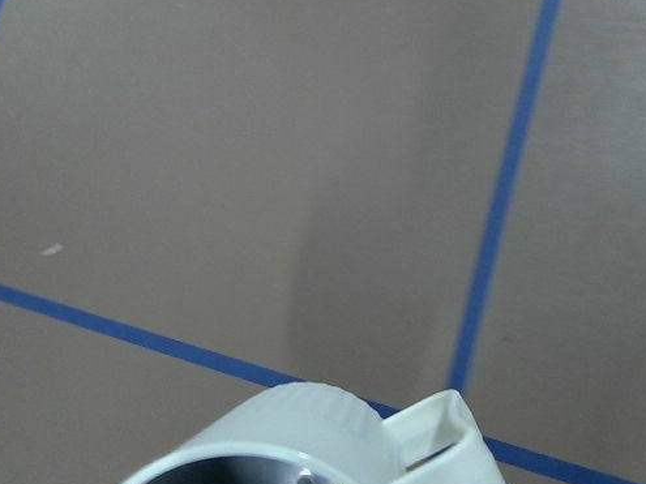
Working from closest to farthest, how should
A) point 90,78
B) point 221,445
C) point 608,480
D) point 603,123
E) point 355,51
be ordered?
point 221,445 < point 608,480 < point 603,123 < point 355,51 < point 90,78

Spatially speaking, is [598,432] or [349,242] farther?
[349,242]

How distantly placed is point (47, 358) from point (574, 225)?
1.080ft

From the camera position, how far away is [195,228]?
382 millimetres

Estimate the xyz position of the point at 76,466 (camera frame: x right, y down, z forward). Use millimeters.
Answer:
(-148, 135, 371)

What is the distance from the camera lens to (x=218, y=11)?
413 mm

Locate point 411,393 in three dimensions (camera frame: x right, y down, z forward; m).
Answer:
(0.048, 0.082, 0.322)

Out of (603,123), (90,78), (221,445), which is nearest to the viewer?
(221,445)

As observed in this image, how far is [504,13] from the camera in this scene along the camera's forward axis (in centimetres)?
35.4

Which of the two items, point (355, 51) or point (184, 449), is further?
point (355, 51)

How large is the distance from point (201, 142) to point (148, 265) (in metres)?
0.09

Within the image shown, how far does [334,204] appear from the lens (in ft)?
1.18

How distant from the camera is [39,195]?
42.3 centimetres

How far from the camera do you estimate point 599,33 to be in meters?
0.34

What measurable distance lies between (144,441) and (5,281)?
150 millimetres

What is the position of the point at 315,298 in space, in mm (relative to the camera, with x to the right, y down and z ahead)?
(-4, 33, 350)

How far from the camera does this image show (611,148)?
31.9 centimetres

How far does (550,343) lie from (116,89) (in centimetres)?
32.4

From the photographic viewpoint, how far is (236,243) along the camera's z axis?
372 mm

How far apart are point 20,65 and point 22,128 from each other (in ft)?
0.17

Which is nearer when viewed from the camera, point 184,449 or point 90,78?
point 184,449

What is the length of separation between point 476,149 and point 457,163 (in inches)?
0.54

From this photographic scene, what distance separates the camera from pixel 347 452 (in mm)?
148
